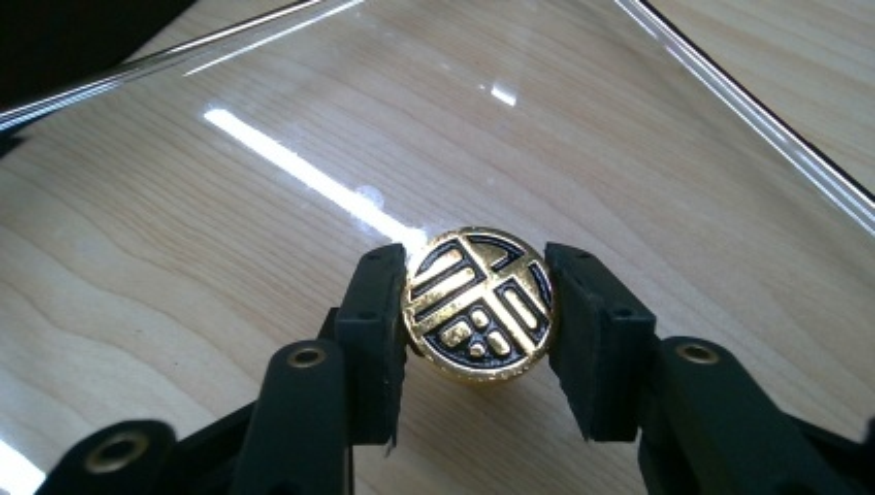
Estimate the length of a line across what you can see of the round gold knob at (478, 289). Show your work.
Real size: about 3.1 cm
Edges: (478, 227), (478, 380)
Apparent size = 380 - 227 = 153 px
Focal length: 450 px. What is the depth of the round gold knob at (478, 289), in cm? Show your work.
Depth = focal length * real size / apparent size = 450 * 3.1 / 153 = 9.1 cm
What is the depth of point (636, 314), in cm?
7.2
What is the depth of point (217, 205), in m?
0.147
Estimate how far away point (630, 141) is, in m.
0.159
